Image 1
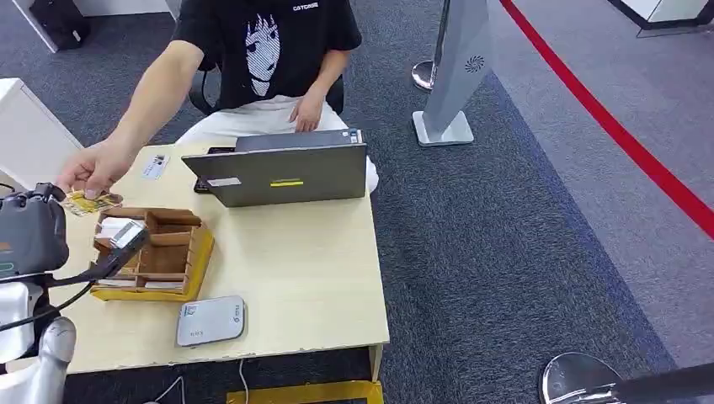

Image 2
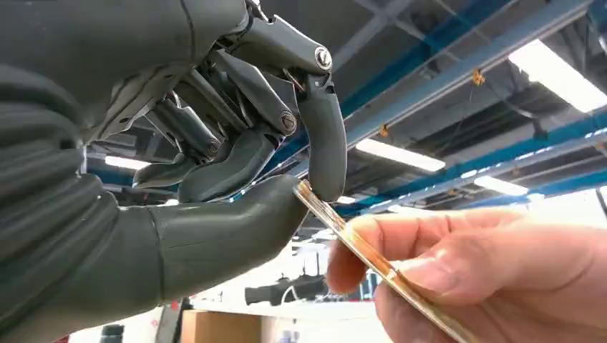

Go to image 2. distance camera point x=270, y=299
Close to 62.1 cm.
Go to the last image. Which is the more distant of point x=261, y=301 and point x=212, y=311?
Point x=212, y=311 is further.
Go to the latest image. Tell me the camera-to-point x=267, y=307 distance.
Its depth is about 60.0 cm.
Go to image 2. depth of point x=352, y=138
About 301.4 cm.
